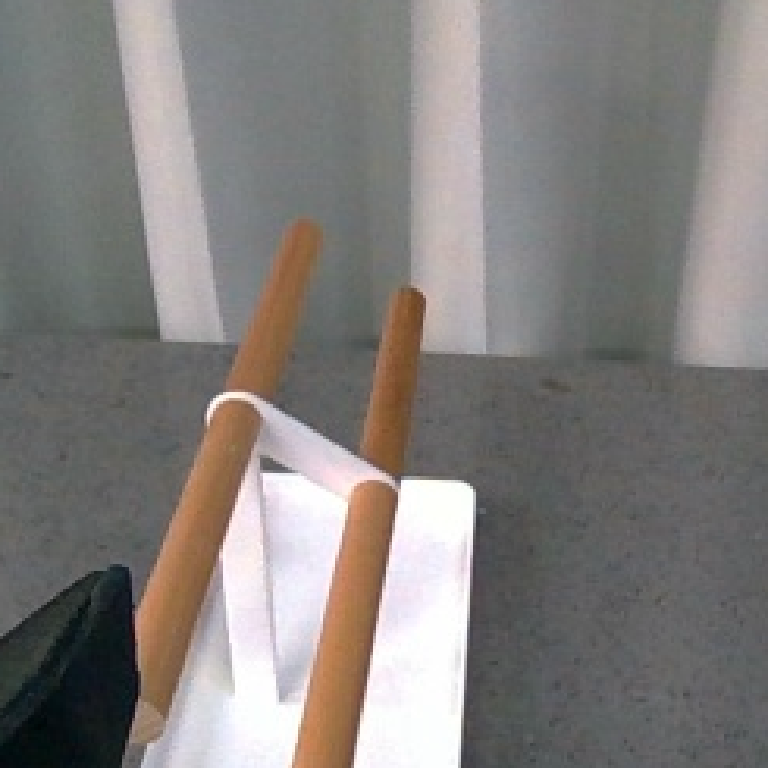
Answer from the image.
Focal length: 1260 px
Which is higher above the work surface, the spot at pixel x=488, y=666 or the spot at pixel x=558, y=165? The spot at pixel x=558, y=165 is higher.
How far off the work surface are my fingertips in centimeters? The tips are 28.5 centimeters up.
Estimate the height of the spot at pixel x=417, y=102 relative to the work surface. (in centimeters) Its height is 14.0 centimeters.
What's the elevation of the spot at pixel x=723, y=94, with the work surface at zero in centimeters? Its height is 15.2 centimeters.
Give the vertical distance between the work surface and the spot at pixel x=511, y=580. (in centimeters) Its height is 0.0 centimeters.
